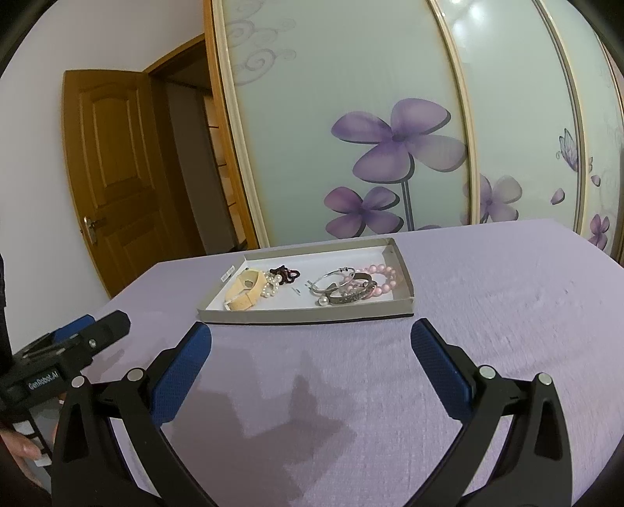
[INFO] range to point (495,288): 26 cm
[INFO] depth of point (217,378): 22 cm
[INFO] range to point (424,212): 79 cm
[INFO] distance from point (150,146) to point (198,62): 83 cm
[INFO] lens-to-point (198,62) distance: 135 cm
